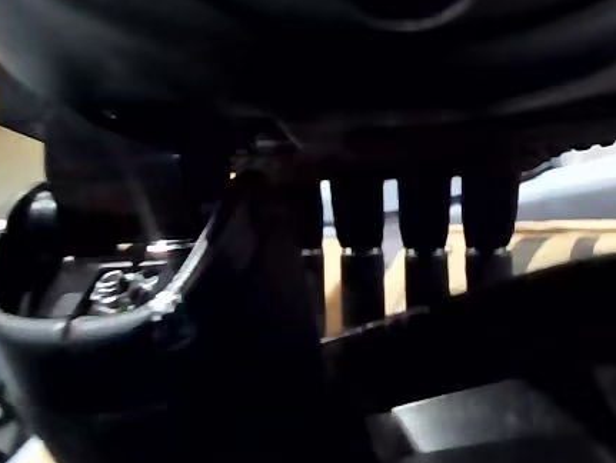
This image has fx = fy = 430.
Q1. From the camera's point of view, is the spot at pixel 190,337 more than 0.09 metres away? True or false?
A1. False

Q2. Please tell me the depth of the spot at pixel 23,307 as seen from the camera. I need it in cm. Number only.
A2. 5.7

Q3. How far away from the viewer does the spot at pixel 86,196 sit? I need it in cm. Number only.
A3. 6.4

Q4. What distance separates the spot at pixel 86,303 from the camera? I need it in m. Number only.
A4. 0.058

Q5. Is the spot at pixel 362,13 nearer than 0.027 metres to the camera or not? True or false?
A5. False

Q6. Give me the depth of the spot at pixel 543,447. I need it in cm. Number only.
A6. 9.3

